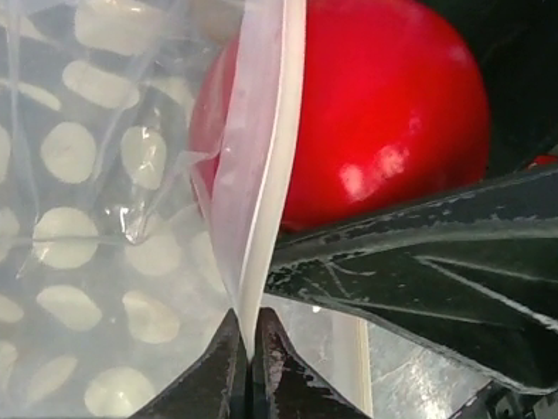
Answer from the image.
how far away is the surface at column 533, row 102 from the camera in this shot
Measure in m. approx. 0.168m
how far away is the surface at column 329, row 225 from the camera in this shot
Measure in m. approx. 0.121m
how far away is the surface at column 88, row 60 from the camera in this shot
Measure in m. approx. 0.300m
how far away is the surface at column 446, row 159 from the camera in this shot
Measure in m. approx. 0.133m
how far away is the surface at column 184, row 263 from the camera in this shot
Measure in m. approx. 0.324m
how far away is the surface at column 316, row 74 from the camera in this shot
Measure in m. approx. 0.128m
